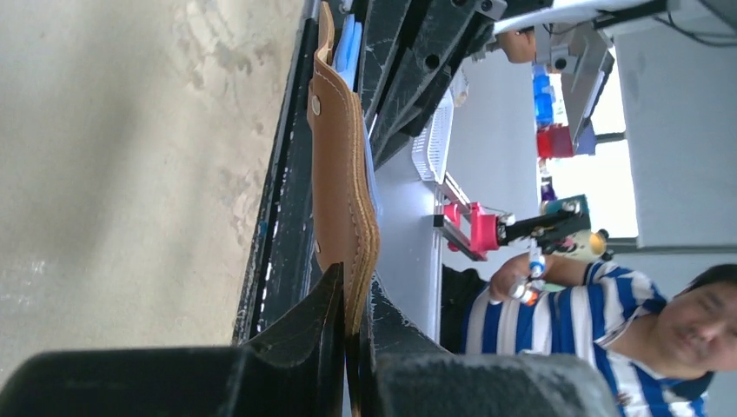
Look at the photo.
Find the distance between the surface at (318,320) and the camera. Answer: approx. 8.9 centimetres
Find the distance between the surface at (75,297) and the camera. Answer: approx. 23.5 centimetres
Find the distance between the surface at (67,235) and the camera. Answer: approx. 23.3 centimetres
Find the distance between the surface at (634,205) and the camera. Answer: approx. 241.7 centimetres
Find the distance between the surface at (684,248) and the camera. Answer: approx. 221.5 centimetres
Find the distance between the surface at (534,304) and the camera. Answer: approx. 111.8 centimetres
